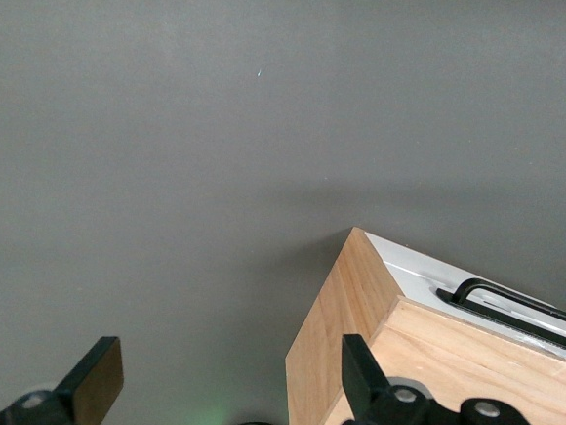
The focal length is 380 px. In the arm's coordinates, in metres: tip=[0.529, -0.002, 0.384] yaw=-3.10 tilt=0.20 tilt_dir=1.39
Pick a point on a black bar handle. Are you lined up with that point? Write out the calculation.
Black bar handle: at (469, 285)
Going straight down, the gripper lands at: (261, 182)
Gap right in the image ≈ 0.230 m
Gap up in the image ≈ -0.085 m
Image right, in the arm's axes = (cos(yaw), sin(yaw)) = (cos(-3.10), sin(-3.10)) = (-0.999, -0.042)
Image up, in the arm's axes = (-sin(yaw), cos(yaw)) = (0.042, -0.999)
Move = gap right × image right + gap up × image up = 0.230 × (-0.999, -0.042) + (-0.085) × (0.042, -0.999) = (-0.233, 0.075) m
Target = tip + move = (0.529, -0.002) + (-0.233, 0.075) = (0.296, 0.073) m
Length of the move = √((-0.233)² + 0.075²) = 0.245 m
Lined up (within 0.02 m)? 0.245 ≥ 0.02, so no
